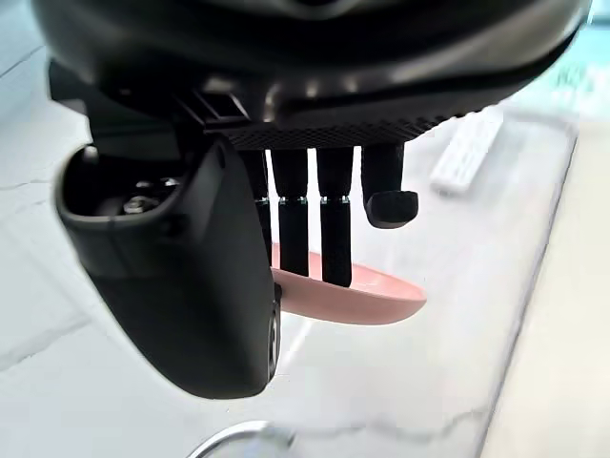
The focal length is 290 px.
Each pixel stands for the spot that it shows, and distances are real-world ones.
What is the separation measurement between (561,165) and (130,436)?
3.049 feet

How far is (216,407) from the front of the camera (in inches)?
17.90

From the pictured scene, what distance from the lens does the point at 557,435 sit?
0.298 m

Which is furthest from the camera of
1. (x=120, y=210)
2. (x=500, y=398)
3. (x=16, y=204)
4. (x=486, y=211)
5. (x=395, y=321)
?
(x=16, y=204)

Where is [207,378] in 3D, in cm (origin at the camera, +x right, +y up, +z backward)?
(-2.4, -3.4, -6.7)

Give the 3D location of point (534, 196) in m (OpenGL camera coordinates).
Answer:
(0.433, 0.072, -0.553)

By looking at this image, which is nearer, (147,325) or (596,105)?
(147,325)

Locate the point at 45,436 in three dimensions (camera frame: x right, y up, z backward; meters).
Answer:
(-0.451, -0.345, -0.469)

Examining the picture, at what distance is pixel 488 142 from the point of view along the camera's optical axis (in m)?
0.615

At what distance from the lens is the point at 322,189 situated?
0.127 meters

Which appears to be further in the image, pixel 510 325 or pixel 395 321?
pixel 510 325

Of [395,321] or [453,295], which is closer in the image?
[395,321]

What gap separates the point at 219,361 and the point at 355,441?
17.18 inches

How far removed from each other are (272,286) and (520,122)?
2.652ft

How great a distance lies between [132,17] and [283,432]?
19.63 inches

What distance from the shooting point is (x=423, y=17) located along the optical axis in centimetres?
4.6

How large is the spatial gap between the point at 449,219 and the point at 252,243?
0.575m

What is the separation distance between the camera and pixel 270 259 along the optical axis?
14.5cm

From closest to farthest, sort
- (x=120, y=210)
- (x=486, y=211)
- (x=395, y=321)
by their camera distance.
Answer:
(x=120, y=210) < (x=395, y=321) < (x=486, y=211)

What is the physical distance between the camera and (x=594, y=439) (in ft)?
0.922

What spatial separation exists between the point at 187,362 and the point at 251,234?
0.031 meters

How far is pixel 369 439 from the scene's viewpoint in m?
0.401

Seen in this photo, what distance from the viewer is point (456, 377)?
42.3cm
